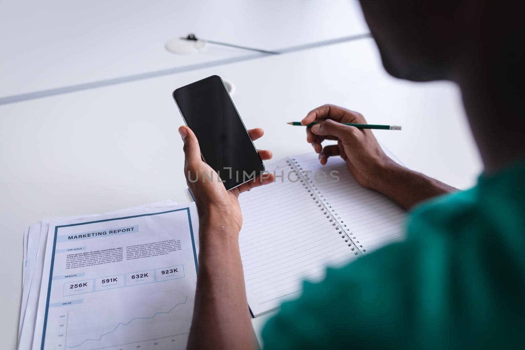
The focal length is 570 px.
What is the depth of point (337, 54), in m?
1.091
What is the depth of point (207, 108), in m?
0.811
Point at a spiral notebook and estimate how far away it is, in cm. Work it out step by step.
Location: (308, 228)
Edge pixels: (243, 268), (371, 190)
Span in pixels = sqrt((371 - 243)**2 + (268 - 190)**2) = 150 px
Physical span ~ 19.8 cm
Depth = focal length * physical span / span in pixels = 570 * 19.8 / 150 = 75.2 cm
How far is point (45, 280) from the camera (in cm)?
67.3
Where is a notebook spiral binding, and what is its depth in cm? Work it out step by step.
Location: (327, 209)
Edge pixels: (289, 160), (362, 254)
Span in pixels = sqrt((362 - 289)**2 + (254 - 160)**2) = 119 px
Physical span ~ 16.1 cm
Depth = focal length * physical span / span in pixels = 570 * 16.1 / 119 = 77.1 cm
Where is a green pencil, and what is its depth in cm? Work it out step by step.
Location: (353, 125)
Edge pixels: (287, 123), (400, 127)
Span in pixels = sqrt((400 - 287)**2 + (127 - 123)**2) = 113 px
Physical span ~ 16.6 cm
Depth = focal length * physical span / span in pixels = 570 * 16.6 / 113 = 83.7 cm
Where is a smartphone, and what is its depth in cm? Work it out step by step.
Location: (219, 131)
Edge pixels: (192, 83), (246, 181)
Span in pixels = sqrt((246 - 192)**2 + (181 - 83)**2) = 112 px
Physical span ~ 15.9 cm
Depth = focal length * physical span / span in pixels = 570 * 15.9 / 112 = 80.9 cm
